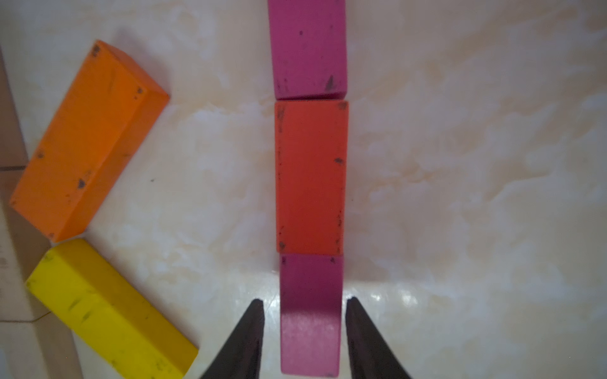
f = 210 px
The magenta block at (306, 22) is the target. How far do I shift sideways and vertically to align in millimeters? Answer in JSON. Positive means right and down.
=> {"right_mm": 1, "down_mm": -105}
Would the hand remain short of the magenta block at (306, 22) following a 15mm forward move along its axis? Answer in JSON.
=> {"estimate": true}
